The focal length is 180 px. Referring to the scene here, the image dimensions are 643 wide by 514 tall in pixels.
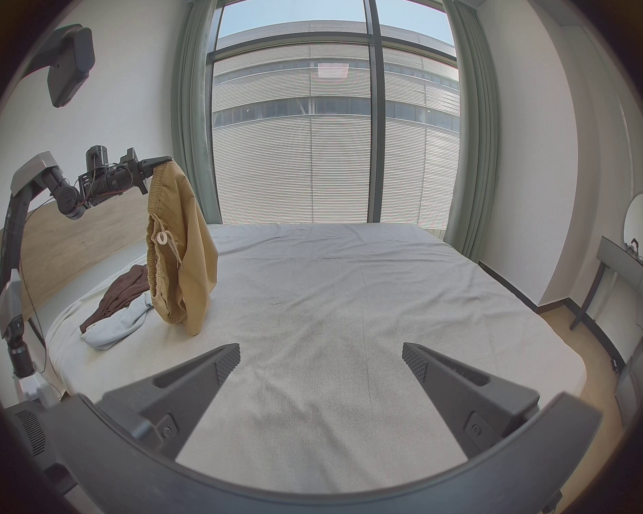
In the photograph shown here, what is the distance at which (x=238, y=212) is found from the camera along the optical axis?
1488 mm

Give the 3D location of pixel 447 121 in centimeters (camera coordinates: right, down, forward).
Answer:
(106.8, -114.3, 105.1)

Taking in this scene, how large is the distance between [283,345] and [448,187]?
1.707 meters

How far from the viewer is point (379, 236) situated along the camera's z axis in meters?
1.053

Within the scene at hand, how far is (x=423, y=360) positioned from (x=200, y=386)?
0.103m

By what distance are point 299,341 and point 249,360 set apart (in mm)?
120

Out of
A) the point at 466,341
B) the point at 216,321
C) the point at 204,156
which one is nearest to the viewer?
the point at 466,341

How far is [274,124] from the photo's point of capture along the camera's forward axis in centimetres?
121.7

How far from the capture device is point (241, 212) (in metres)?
1.488

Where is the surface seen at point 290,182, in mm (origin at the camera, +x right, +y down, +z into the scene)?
(-259, -630, 1409)

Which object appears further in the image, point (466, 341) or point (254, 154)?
point (254, 154)

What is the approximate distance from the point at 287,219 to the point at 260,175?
454 millimetres

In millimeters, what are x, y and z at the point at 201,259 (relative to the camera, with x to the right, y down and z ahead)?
(-266, 6, 342)

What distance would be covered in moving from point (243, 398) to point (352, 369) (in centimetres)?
21.8

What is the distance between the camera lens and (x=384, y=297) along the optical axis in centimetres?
52.2

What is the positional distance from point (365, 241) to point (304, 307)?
615mm

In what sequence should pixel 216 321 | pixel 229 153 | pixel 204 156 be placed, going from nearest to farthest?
pixel 216 321 < pixel 204 156 < pixel 229 153

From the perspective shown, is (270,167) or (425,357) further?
(270,167)

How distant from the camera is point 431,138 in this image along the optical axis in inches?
44.60

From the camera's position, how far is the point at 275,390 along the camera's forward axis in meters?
0.272

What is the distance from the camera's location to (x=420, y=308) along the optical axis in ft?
1.500

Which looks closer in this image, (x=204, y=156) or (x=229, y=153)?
(x=204, y=156)

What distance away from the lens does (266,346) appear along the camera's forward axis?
36.8 cm
